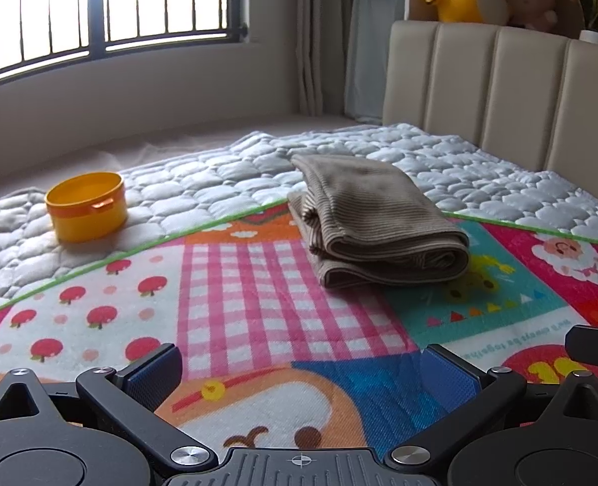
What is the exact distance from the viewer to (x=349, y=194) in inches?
14.61

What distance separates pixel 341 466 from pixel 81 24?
5.590 ft

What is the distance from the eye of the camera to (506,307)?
1.054 feet

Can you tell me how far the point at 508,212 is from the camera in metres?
0.518

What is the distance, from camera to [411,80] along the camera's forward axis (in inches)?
37.89

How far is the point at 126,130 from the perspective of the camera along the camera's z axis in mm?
1397

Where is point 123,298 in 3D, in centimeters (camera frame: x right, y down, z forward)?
(-16.8, 5.1, 32.8)

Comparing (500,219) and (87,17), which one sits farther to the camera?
(87,17)

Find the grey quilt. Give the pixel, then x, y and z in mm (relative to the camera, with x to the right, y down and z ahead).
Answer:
[198, 176], at (-173, -115, 627)

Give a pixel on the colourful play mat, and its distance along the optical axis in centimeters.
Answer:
(248, 287), 34.8 centimeters

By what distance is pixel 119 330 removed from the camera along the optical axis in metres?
0.290

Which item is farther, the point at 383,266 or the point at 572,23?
the point at 572,23

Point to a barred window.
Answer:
(98, 1)

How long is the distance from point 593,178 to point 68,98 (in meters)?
1.709

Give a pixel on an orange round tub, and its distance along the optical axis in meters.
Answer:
[86,206], 0.422 meters

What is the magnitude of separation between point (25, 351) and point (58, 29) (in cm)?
149.1

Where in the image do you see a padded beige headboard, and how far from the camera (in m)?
[548, 101], 0.649 m

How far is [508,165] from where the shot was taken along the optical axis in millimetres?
750

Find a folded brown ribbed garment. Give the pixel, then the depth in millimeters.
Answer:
(373,221), 358 millimeters

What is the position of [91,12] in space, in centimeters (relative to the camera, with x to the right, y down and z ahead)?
(-85.0, -95.9, 114.9)

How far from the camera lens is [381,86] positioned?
161.7 centimetres

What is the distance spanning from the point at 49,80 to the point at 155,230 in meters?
1.209

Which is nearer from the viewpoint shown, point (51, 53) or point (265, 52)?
point (51, 53)
